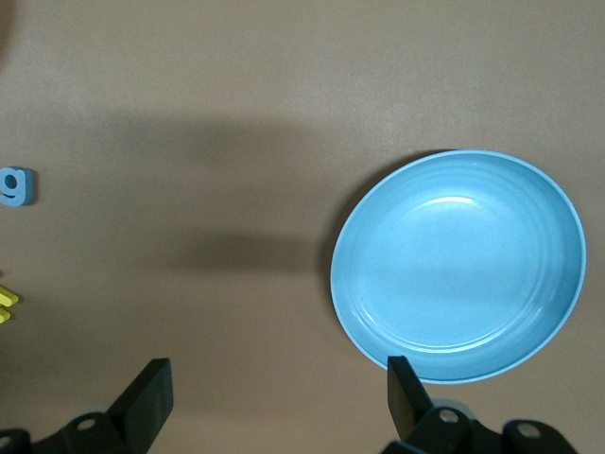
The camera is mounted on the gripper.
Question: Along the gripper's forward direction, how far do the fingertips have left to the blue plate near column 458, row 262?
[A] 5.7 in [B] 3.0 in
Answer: A

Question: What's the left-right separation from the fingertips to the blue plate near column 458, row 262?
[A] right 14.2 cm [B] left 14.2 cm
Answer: A

